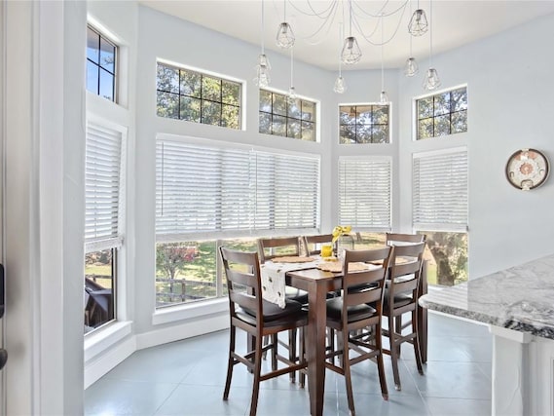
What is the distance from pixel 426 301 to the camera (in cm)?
132

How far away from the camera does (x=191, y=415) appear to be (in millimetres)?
2303

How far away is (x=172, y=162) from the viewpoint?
11.5ft

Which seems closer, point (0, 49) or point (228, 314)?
point (0, 49)

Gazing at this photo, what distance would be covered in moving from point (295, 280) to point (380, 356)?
2.68ft

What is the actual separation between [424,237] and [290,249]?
2019 mm

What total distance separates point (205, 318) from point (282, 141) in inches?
86.8

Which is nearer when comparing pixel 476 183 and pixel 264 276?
pixel 264 276

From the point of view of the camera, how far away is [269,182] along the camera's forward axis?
4.18 meters

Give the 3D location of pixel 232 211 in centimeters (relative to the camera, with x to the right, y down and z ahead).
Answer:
(-49, 4, 389)

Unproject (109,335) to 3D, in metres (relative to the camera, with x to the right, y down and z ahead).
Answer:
(-1.36, 1.04, 2.90)

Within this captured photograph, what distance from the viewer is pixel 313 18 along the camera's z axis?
3.45 metres

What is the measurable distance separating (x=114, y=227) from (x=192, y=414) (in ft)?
5.40

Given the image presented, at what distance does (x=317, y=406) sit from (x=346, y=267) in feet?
2.89

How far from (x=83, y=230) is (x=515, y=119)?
13.5ft

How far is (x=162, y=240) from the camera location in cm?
346

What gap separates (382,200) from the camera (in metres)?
4.71

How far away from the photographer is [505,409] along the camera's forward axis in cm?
117

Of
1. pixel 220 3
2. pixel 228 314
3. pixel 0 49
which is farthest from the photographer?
pixel 228 314

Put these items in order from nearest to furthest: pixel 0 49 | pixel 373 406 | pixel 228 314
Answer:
pixel 0 49
pixel 373 406
pixel 228 314

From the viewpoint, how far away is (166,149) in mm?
3459

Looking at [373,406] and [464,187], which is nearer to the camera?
[373,406]

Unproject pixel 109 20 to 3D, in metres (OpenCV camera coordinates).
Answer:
(-1.37, -1.53, 2.92)
